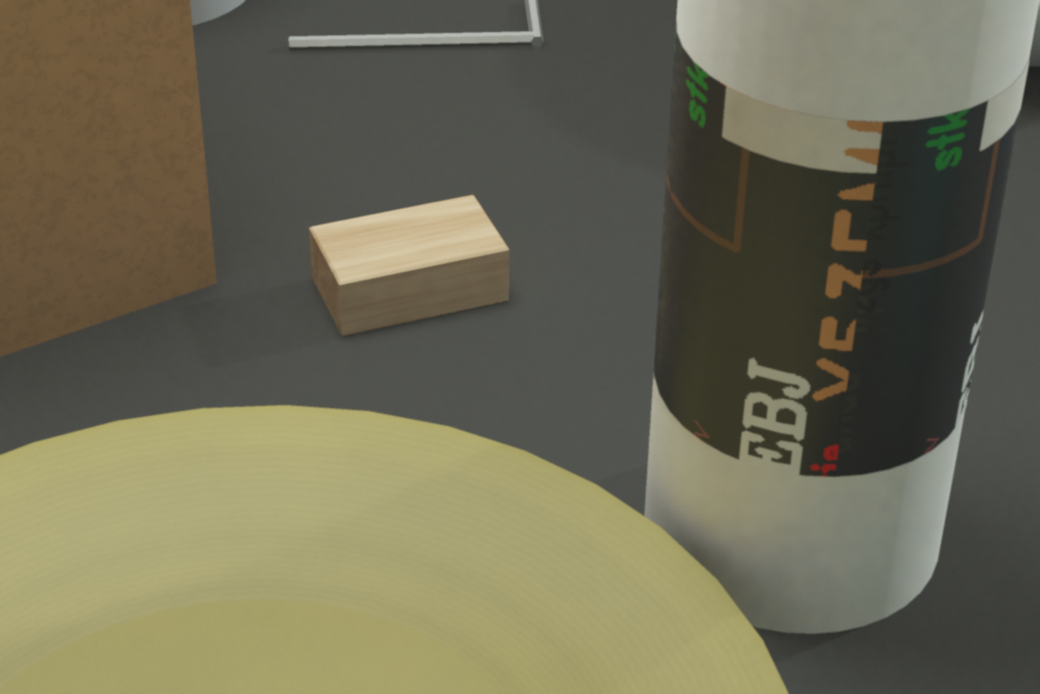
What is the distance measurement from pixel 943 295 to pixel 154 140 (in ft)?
0.617

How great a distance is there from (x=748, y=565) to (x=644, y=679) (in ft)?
0.112

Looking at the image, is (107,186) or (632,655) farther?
(107,186)

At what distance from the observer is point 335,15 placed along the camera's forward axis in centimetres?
59.7

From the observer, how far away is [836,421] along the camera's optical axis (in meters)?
0.370

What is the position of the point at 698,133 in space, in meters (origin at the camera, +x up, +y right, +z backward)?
(0.036, 0.030, -0.352)

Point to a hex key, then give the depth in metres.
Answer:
[428, 39], 0.581 metres

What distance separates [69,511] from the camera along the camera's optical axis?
0.408 metres

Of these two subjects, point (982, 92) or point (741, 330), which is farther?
point (741, 330)

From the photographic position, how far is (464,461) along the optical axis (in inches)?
16.38

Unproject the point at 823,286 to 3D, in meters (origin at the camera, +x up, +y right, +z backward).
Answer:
(0.010, 0.051, -0.352)

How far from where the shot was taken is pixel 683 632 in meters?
0.380

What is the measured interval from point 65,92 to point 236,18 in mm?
159

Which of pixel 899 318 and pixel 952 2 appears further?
pixel 899 318

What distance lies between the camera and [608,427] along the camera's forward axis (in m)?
0.451

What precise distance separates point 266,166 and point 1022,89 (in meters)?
0.236

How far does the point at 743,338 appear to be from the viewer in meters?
0.365

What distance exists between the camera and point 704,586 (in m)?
0.387
